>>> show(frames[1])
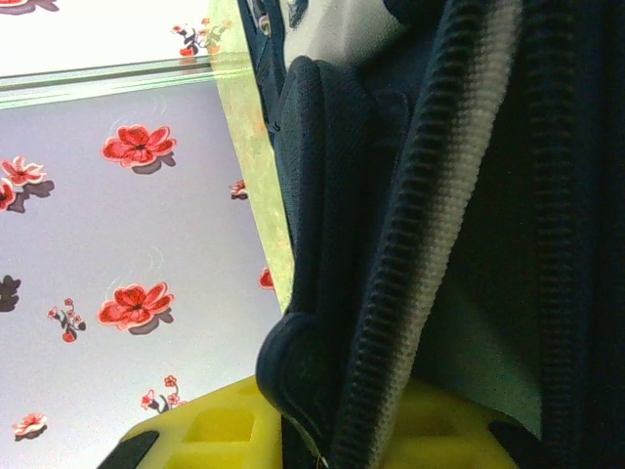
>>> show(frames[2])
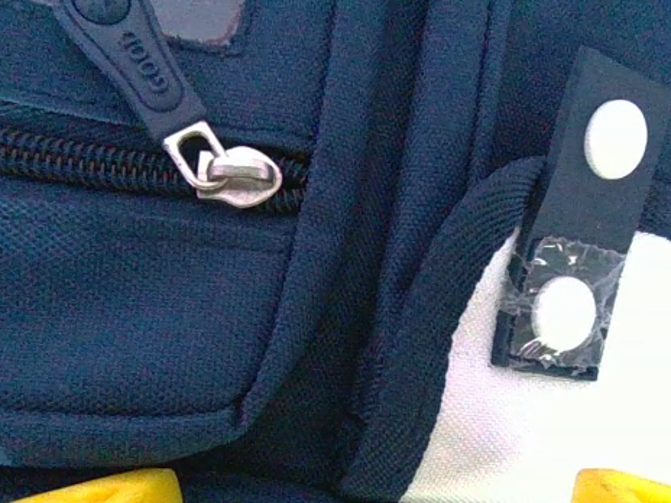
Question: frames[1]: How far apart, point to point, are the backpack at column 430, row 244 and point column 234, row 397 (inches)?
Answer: 1.9 inches

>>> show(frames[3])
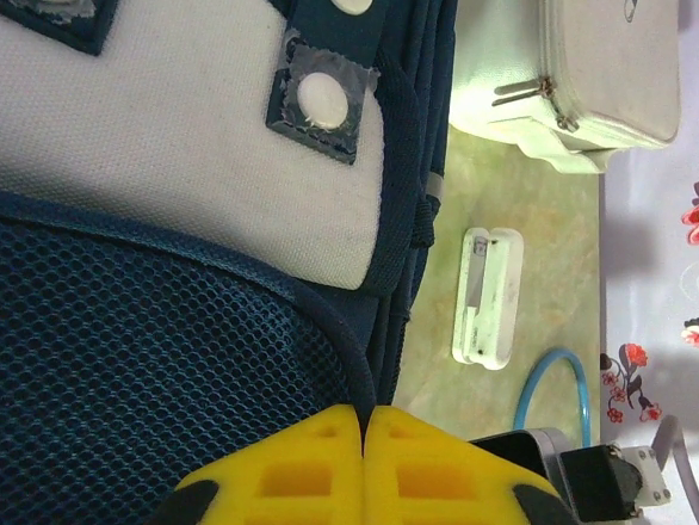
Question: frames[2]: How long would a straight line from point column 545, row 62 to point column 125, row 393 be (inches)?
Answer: 4.0 inches

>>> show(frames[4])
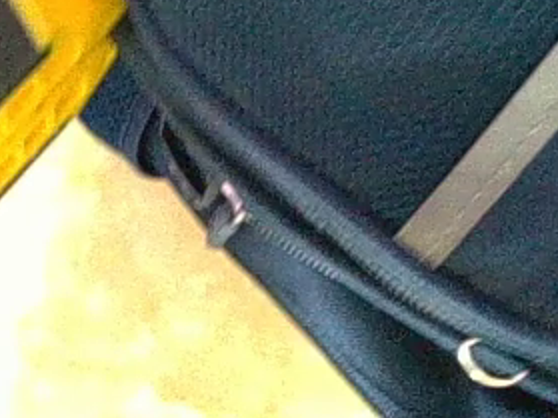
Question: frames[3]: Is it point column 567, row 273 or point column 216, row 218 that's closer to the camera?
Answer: Point column 216, row 218

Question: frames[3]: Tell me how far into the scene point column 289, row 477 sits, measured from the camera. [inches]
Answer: 2.8 inches

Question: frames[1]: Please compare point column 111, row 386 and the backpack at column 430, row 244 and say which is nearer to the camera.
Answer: The backpack at column 430, row 244

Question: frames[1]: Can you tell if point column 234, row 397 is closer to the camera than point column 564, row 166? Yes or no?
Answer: No

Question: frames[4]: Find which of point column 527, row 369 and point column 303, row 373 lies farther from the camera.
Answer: Point column 303, row 373

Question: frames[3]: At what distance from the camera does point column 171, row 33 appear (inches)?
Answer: 3.6 inches

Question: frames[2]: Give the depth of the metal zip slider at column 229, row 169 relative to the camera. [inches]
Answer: 3.7 inches

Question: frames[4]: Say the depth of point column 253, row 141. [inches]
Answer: 6.6 inches

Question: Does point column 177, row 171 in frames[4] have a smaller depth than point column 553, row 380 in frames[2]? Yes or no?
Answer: No

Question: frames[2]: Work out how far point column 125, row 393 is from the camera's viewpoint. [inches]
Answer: 3.5 inches

